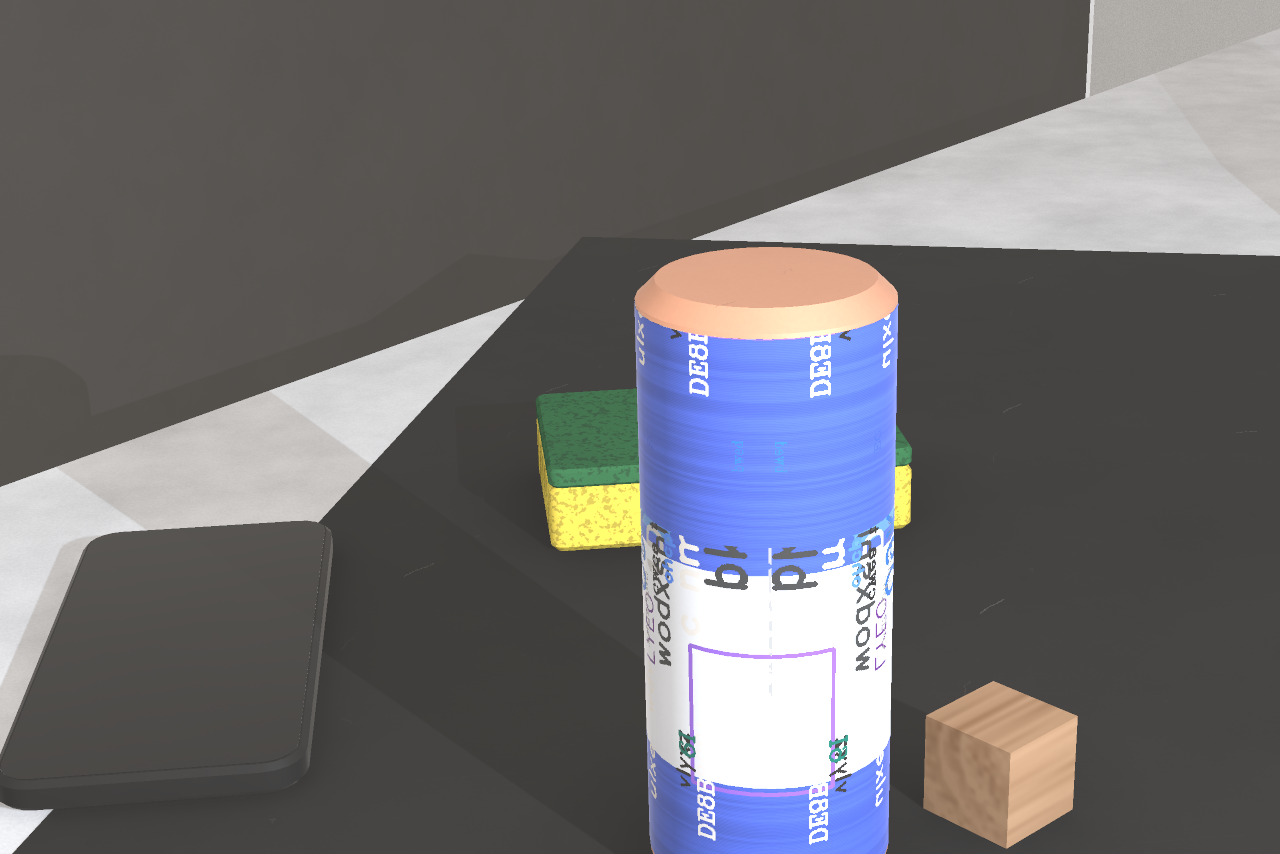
farther-by the phone @ column 176, row 669 vs the block @ column 1000, row 763: 8.2 centimeters
range offset point column 208, row 679 behind the can @ column 767, row 550: 12.4 centimeters
point column 839, row 397 depth value: 38.4 centimeters
point column 290, row 639 depth value: 53.6 centimeters
